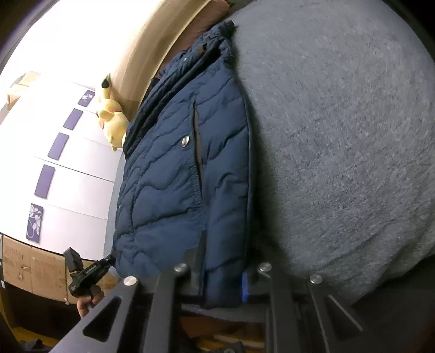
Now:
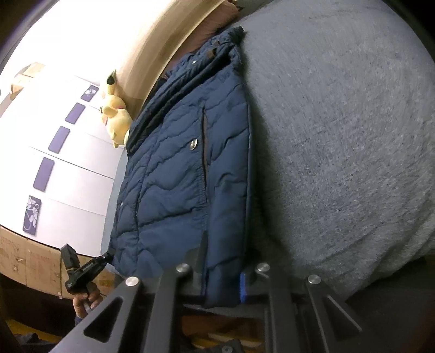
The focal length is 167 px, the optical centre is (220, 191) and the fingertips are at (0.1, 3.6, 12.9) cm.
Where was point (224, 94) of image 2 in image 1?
[216, 88]
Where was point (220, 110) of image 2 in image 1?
[213, 106]
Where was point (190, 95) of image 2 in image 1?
[182, 92]
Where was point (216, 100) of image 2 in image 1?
[207, 94]
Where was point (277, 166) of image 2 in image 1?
[271, 160]
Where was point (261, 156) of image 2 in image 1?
[259, 152]
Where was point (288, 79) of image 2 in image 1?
[280, 67]
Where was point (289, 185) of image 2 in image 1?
[285, 181]
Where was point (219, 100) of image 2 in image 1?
[211, 95]
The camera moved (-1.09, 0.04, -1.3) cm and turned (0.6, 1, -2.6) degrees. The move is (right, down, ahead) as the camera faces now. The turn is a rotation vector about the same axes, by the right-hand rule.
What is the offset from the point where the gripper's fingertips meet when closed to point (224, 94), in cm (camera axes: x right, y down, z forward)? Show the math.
Match in image 1: (216, 88)
Lens distortion: too large to triangulate
Depth by eye ≈ 18.9 cm
Right of the camera ≈ 0.6 cm
Down from the camera ≈ -12.5 cm
From the fingertips = (right, down, depth) − fingertips = (0.6, -12.5, 18.9) − (0.1, 3.6, 12.9) = (0.5, -16.1, 6.0) cm
If I closed now, would that point be between the fingertips? no
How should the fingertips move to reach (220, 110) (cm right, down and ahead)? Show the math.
Match in image 1: (213, 106)
Lens distortion: too large to triangulate
Depth by eye ≈ 17.9 cm
Right of the camera ≈ 0.0 cm
Down from the camera ≈ -9.5 cm
From the fingertips = (right, down, depth) − fingertips = (0.0, -9.5, 17.9) − (0.1, 3.6, 12.9) = (-0.1, -13.1, 5.0) cm
If I closed now, would that point be between the fingertips? no
